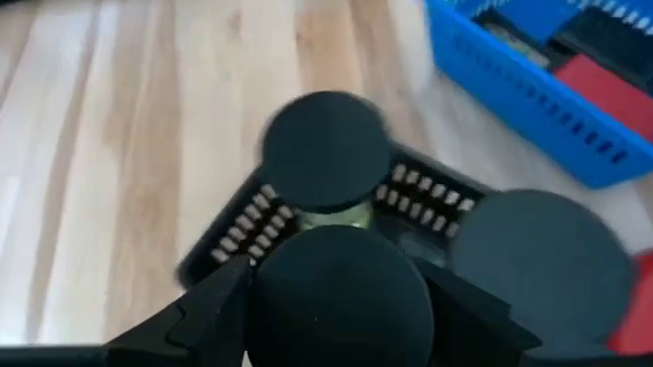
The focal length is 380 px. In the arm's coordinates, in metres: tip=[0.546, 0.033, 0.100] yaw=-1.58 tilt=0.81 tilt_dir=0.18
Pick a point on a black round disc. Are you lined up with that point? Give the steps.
Black round disc: pixel (335, 301)
Going straight down, the gripper lands at: (331, 273)
Offset right in the picture ≈ 0.002 m
Offset up in the picture ≈ -0.012 m
Picture right, in the arm's axes = (cos(yaw), sin(yaw)) = (cos(-1.58), sin(-1.58)) = (-0.009, -1.000)
Picture up, in the arm's axes = (-sin(yaw), cos(yaw)) = (1.000, -0.009)
Move = offset right · picture right + offset up · picture up = 0.002 · (-0.009, -1.000) + (-0.012) · (1.000, -0.009) = (-0.012, -0.002) m
Target = tip + move = (0.546, 0.033) + (-0.012, -0.002) = (0.534, 0.031) m
Distance to move = √((-0.012)² + (-0.002)²) = 0.012 m
Lined up (within 0.02 m)? 0.012 < 0.02, so yes
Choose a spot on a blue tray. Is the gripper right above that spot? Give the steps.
Blue tray: pixel (526, 92)
Going straight down, the gripper lands at: (331, 273)
Offset right in the picture ≈ 0.099 m
Offset up in the picture ≈ 0.108 m
Picture right, in the arm's axes = (cos(yaw), sin(yaw)) = (cos(-1.58), sin(-1.58)) = (-0.009, -1.000)
Picture up, in the arm's axes = (-sin(yaw), cos(yaw)) = (1.000, -0.009)
Move = offset right · picture right + offset up · picture up = 0.099 · (-0.009, -1.000) + 0.108 · (1.000, -0.009) = (0.107, -0.100) m
Target = tip + move = (0.546, 0.033) + (0.107, -0.100) = (0.653, -0.067) m
Distance to move = √(0.107² + (-0.100)²) = 0.146 m
Lined up (within 0.02 m)? 0.146 ≥ 0.02, so no
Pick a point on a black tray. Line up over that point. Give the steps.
Black tray: pixel (226, 235)
Going straight down, the gripper lands at: (331, 273)
Offset right in the picture ≈ -0.055 m
Offset up in the picture ≈ 0.035 m
Picture right, in the arm's axes = (cos(yaw), sin(yaw)) = (cos(-1.58), sin(-1.58)) = (-0.009, -1.000)
Picture up, in the arm's axes = (-sin(yaw), cos(yaw)) = (1.000, -0.009)
Move = offset right · picture right + offset up · picture up = -0.055 · (-0.009, -1.000) + 0.035 · (1.000, -0.009) = (0.035, 0.055) m
Target = tip + move = (0.546, 0.033) + (0.035, 0.055) = (0.581, 0.088) m
Distance to move = √(0.035² + 0.055²) = 0.065 m
Lined up already (within 0.02 m)? 0.065 ≥ 0.02, so no
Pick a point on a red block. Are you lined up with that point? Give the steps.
Red block: pixel (607, 85)
Going straight down, the gripper lands at: (331, 273)
Offset right in the picture ≈ 0.149 m
Offset up in the picture ≈ 0.120 m
Picture right, in the arm's axes = (cos(yaw), sin(yaw)) = (cos(-1.58), sin(-1.58)) = (-0.009, -1.000)
Picture up, in the arm's axes = (-sin(yaw), cos(yaw)) = (1.000, -0.009)
Move = offset right · picture right + offset up · picture up = 0.149 · (-0.009, -1.000) + 0.120 · (1.000, -0.009) = (0.119, -0.150) m
Target = tip + move = (0.546, 0.033) + (0.119, -0.150) = (0.665, -0.117) m
Distance to move = √(0.119² + (-0.150)²) = 0.191 m
Lined up (within 0.02 m)? 0.191 ≥ 0.02, so no
